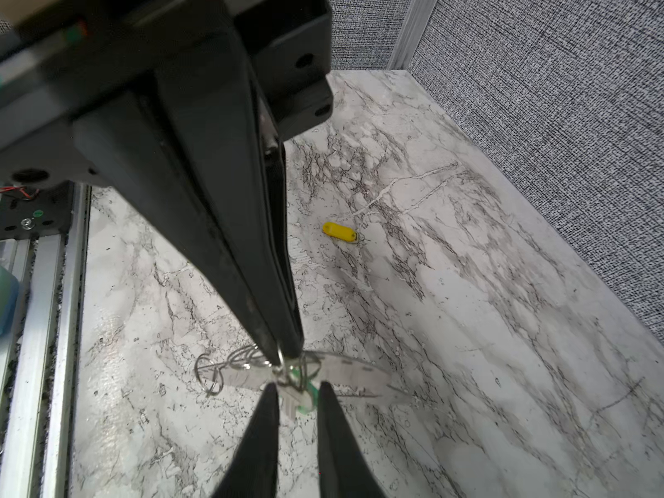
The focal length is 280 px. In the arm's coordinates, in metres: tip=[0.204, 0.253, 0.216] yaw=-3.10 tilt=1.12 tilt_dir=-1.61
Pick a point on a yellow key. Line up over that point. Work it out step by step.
Yellow key: pixel (339, 233)
Where the gripper would land: (257, 440)
Gap right in the picture ~ 0.095 m
Gap up in the picture ~ 0.227 m
Picture right, in the arm's axes = (cos(yaw), sin(yaw)) = (cos(-3.10), sin(-3.10)) = (-0.999, -0.042)
Picture up, in the arm's axes = (-sin(yaw), cos(yaw)) = (0.042, -0.999)
Move = gap right * picture right + gap up * picture up = 0.095 * (-0.999, -0.042) + 0.227 * (0.042, -0.999) = (-0.085, -0.231) m
New position = tip + move = (0.204, 0.253) + (-0.085, -0.231) = (0.119, 0.022) m
Distance to move = sqrt((-0.085)**2 + (-0.231)**2) = 0.246 m
Lined up before moving (within 0.02 m)? 0.246 >= 0.02, so no
